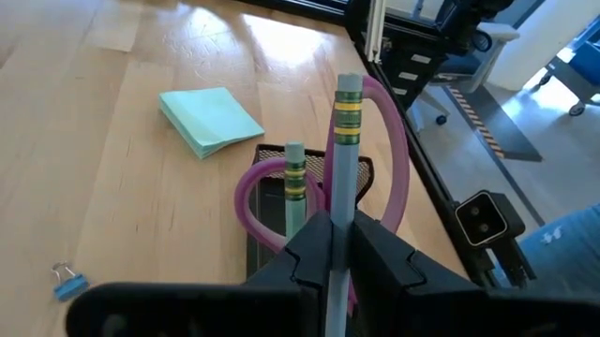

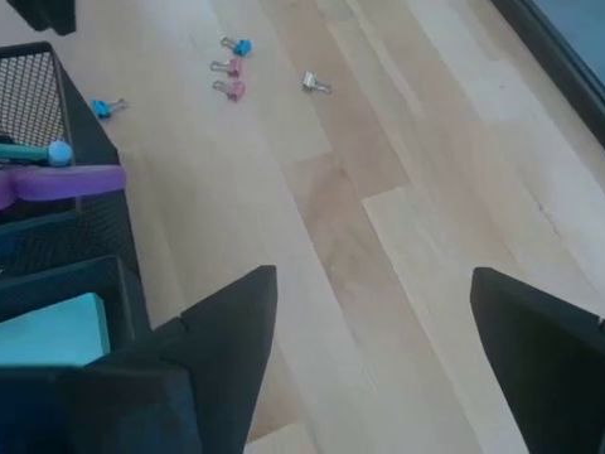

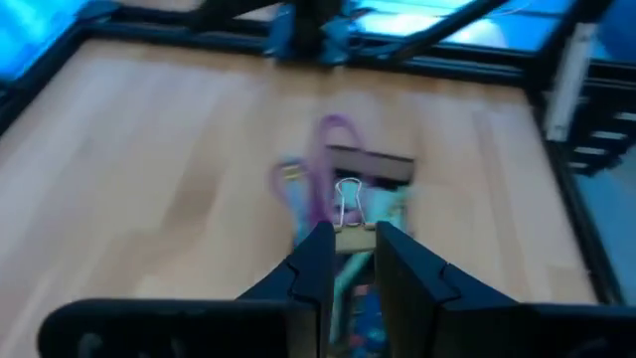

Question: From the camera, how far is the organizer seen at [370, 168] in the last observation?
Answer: Around 0.380 m

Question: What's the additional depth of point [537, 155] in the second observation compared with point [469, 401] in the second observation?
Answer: Around 0.085 m

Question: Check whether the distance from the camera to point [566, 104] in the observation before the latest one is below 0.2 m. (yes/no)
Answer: No

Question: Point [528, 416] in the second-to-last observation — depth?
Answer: Around 0.079 m

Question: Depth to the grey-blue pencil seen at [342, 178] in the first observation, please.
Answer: Around 0.091 m

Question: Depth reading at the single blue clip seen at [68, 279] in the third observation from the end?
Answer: Around 0.186 m

